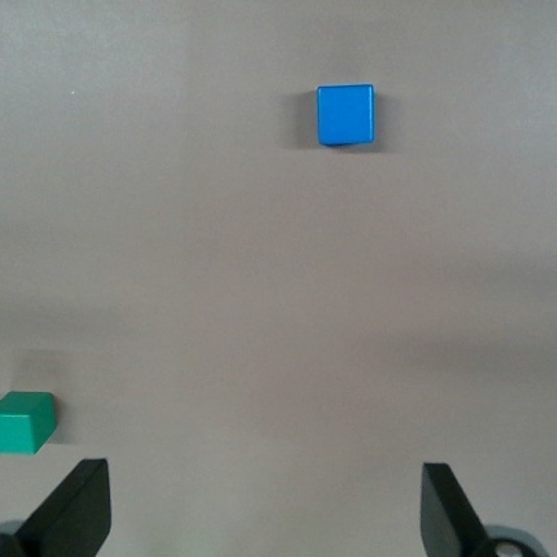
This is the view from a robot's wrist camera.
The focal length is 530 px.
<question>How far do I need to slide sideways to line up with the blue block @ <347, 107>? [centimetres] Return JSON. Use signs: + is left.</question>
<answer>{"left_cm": -5.0}</answer>
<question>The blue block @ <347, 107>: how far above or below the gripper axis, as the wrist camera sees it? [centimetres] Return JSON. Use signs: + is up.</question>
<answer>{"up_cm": 17.6}</answer>
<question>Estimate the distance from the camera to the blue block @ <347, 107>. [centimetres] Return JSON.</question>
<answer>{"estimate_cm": 46.4}</answer>
